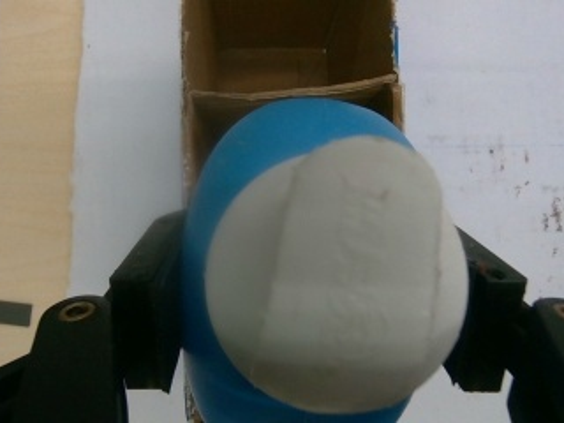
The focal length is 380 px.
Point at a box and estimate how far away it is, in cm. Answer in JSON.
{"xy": [272, 50], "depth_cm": 33.4}
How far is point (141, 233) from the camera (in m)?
0.340
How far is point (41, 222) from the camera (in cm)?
35.5
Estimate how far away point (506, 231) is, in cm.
33.5
